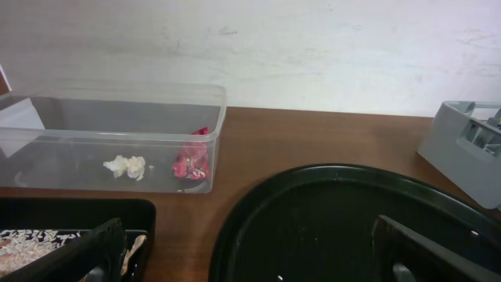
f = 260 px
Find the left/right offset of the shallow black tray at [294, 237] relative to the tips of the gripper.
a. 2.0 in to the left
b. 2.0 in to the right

b. 2.0 in to the right

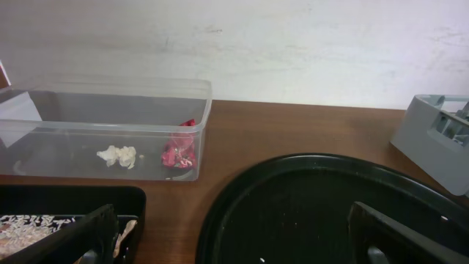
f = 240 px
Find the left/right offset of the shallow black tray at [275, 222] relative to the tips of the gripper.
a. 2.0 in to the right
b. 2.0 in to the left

a. 2.0 in to the right

